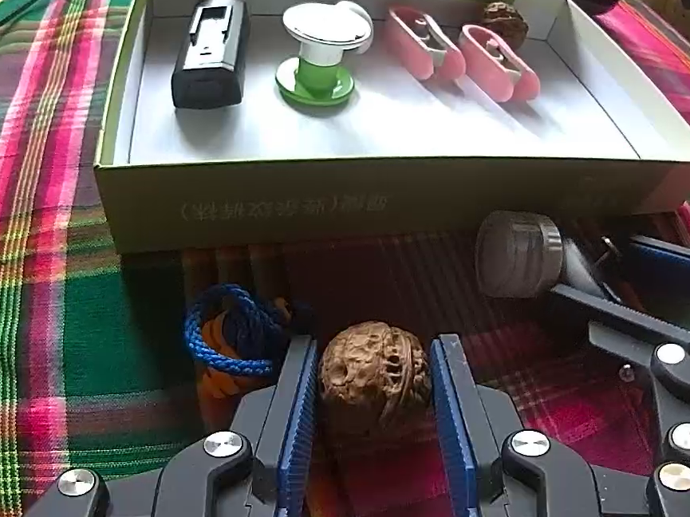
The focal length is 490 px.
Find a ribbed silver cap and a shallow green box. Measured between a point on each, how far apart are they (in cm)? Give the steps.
Ribbed silver cap: pixel (513, 253), depth ≈ 13.8 cm
Shallow green box: pixel (375, 210), depth ≈ 14.5 cm
Offset in the image plane ≈ 4.2 cm
Depth offset = 14.5 - 13.8 = 0.7 cm
Total distance = sqrt(offset in the image plane^2 + depth offset^2) = sqrt(4.2^2 + 0.7^2) = 4.3 cm
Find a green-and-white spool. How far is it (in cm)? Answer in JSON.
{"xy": [317, 53], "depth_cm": 17.8}
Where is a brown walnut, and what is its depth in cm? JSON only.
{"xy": [375, 377], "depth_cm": 10.5}
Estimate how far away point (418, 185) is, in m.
0.141
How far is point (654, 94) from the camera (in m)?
0.215
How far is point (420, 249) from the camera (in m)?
0.161
